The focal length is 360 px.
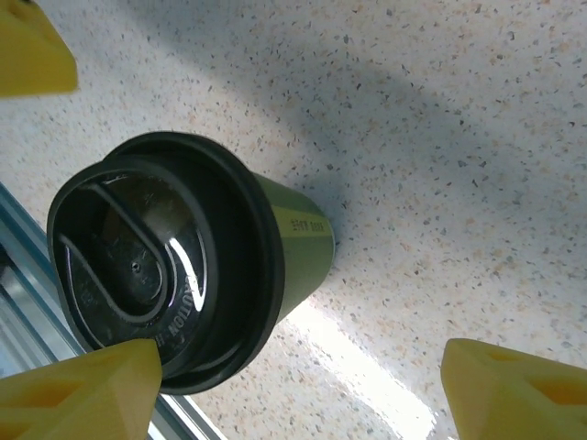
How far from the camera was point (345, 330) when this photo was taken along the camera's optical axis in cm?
20.8

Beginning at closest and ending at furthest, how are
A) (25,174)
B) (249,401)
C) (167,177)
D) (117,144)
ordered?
(167,177) → (249,401) → (117,144) → (25,174)

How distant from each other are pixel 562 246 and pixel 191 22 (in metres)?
0.26

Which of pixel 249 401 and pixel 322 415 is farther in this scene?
pixel 249 401

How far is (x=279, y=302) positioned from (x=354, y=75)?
0.490 feet

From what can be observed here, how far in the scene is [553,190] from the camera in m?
0.17

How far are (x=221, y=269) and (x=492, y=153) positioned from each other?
0.15 m

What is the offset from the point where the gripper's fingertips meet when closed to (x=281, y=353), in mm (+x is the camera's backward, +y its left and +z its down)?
(-131, 10, 46)

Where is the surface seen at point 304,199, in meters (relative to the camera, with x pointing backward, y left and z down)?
(-0.194, -0.005, -0.013)

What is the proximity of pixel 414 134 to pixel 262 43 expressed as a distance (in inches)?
4.49

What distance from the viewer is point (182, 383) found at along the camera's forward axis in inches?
4.46

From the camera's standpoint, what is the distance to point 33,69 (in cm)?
14.7

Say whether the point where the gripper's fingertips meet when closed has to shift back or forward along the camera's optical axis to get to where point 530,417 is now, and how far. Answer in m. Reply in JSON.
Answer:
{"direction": "back", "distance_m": 0.033}

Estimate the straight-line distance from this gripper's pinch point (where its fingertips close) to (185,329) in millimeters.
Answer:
34

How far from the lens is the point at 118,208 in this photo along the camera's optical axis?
0.11m

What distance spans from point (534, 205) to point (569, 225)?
0.02m

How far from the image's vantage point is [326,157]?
0.695 ft

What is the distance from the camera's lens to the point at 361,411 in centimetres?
20.4

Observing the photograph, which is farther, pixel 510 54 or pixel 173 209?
pixel 510 54

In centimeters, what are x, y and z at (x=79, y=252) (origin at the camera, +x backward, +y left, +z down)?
(-11.7, 7.1, 0.9)

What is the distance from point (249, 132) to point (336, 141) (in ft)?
0.19

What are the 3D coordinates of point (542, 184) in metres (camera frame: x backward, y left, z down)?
(-0.169, -0.118, -0.019)

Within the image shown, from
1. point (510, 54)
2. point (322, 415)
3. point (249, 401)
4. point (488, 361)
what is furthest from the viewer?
point (249, 401)

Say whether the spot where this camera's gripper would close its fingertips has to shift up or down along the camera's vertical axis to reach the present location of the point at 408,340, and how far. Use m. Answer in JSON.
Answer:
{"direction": "down", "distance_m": 0.029}

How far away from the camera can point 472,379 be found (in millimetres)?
79

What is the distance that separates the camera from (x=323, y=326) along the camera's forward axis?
0.699 feet

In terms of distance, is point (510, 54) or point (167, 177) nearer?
point (167, 177)
